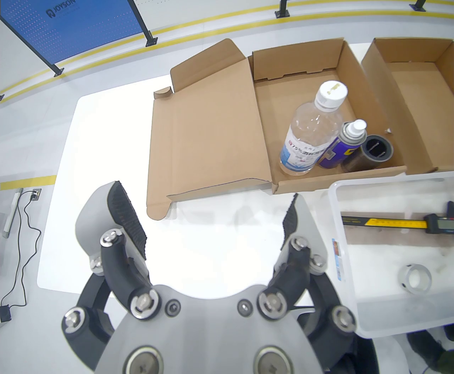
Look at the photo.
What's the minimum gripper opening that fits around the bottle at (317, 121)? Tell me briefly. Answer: About 62mm, judging by the image.
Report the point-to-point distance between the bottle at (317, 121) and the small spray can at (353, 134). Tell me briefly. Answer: About 82mm apart.
